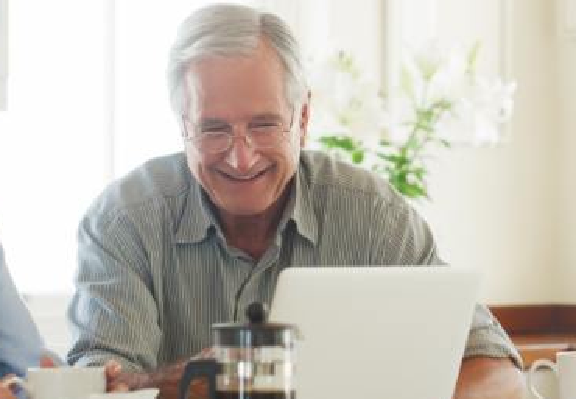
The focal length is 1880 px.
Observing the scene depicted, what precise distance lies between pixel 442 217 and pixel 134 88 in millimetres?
1016

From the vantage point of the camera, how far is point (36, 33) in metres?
4.63

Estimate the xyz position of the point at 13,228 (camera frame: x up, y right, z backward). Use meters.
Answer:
(-0.07, -0.67, -4.59)

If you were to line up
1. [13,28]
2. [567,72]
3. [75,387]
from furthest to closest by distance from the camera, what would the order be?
[567,72]
[13,28]
[75,387]

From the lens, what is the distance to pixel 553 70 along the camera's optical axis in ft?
18.3

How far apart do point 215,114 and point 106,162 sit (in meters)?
1.87

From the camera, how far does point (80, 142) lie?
4715 mm

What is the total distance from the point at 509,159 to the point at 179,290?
2.68m

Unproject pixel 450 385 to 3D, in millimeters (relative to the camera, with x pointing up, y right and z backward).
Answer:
(-250, 219, -2557)

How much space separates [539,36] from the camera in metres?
5.55

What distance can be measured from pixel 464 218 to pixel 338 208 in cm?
239

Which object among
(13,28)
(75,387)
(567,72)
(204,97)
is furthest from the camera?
(567,72)

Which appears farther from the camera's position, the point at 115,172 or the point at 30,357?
the point at 115,172

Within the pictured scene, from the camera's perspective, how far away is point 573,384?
272cm

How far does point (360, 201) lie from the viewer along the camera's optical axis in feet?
9.89

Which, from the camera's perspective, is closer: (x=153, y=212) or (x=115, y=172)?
(x=153, y=212)

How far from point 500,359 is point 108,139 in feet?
6.86

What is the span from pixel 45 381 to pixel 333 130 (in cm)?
265

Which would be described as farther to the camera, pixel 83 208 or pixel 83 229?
pixel 83 208

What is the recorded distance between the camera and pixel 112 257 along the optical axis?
2.89 m

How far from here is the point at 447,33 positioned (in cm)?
530

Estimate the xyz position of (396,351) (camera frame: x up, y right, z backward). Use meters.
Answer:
(-0.20, 0.14, -2.44)

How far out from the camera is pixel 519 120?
18.1ft
